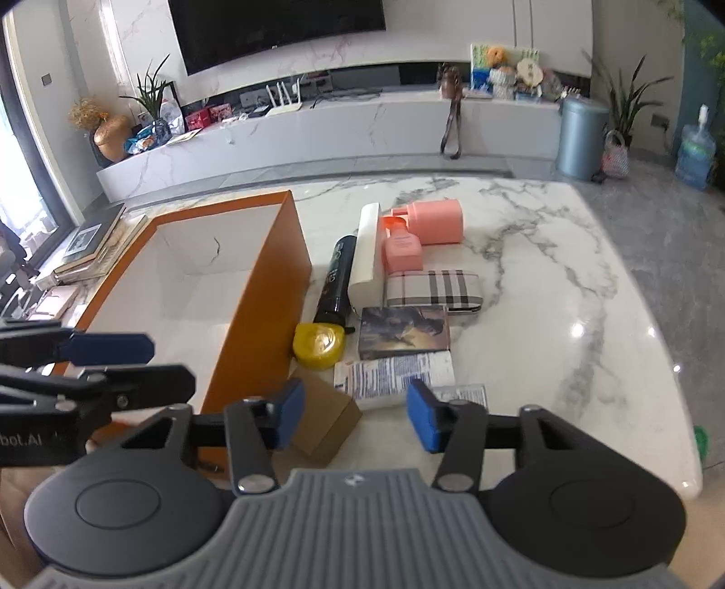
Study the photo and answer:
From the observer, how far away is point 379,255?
377mm

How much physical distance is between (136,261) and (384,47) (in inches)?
68.11

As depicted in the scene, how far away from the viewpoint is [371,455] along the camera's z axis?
0.27 m

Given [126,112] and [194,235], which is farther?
[126,112]

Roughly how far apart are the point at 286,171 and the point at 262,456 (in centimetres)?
185.4

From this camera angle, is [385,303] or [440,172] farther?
[440,172]

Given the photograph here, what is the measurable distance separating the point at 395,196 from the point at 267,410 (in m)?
0.52

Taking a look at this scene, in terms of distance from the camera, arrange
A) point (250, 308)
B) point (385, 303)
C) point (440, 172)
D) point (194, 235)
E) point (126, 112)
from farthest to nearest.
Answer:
point (126, 112) → point (440, 172) → point (194, 235) → point (385, 303) → point (250, 308)

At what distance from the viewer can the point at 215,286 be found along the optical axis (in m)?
0.43

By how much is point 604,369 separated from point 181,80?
2451 millimetres

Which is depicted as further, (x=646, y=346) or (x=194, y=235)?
(x=194, y=235)

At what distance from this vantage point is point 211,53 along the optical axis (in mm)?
1419

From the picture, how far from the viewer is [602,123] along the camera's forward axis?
3.482ft

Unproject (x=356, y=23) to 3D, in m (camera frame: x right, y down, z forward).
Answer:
(-0.008, -1.420, 1.271)

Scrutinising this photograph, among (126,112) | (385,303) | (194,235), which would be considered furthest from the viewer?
(126,112)

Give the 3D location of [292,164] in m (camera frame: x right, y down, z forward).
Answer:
(-0.370, -0.797, 1.773)

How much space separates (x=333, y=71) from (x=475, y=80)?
78.1 cm

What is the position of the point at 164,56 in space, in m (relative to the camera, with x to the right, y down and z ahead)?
(-1.233, -1.590, 1.456)

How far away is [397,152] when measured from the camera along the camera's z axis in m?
1.64

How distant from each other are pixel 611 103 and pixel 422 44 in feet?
3.53

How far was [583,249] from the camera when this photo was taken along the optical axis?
407 mm

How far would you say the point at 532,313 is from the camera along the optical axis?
0.35m

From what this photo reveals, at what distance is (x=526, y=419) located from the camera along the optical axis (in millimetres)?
79
